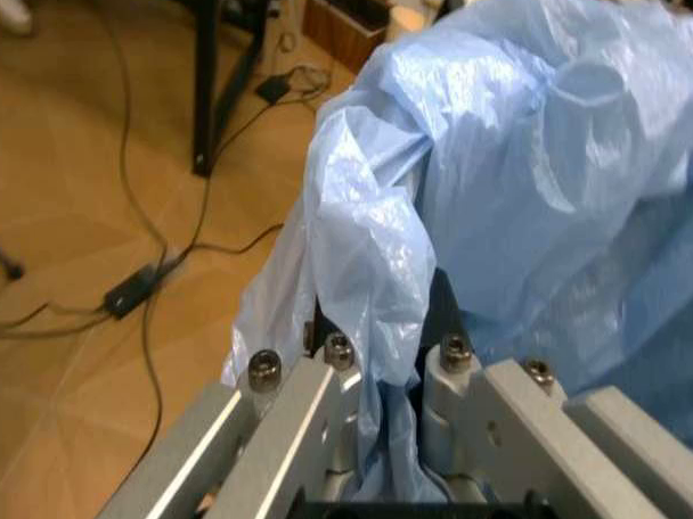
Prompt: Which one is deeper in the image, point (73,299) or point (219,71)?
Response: Point (219,71).

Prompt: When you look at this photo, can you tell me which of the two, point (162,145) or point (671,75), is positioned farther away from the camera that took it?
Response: Point (162,145).

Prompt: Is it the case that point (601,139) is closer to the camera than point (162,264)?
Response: Yes.

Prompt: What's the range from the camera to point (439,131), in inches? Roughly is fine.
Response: 4 inches.

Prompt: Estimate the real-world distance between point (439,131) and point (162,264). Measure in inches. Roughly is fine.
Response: 41 inches.

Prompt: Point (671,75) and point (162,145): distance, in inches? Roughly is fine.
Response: 54 inches.

